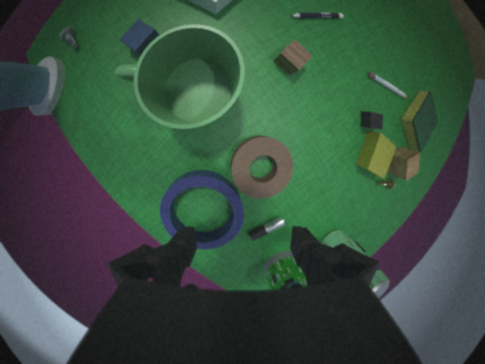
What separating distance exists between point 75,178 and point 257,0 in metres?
1.451

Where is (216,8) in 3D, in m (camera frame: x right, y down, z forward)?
(-0.029, -0.192, 0.127)

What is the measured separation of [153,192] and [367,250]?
43.3 centimetres

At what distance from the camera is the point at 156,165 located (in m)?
0.195

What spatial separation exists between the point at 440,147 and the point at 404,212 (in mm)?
226

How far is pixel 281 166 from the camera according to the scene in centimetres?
19.6

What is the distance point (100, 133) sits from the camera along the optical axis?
16.9cm

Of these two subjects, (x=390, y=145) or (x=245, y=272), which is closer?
(x=390, y=145)

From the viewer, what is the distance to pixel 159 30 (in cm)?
13.8

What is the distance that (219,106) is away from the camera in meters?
0.179

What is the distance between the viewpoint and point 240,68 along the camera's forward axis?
0.105 m

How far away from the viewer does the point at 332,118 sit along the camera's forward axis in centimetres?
20.3

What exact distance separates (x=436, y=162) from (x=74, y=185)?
1884 millimetres

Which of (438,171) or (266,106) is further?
(438,171)

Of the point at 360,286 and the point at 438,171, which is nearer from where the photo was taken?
the point at 360,286

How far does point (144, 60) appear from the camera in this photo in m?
0.095

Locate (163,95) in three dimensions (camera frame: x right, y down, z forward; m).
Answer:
(-0.084, -0.092, 0.162)
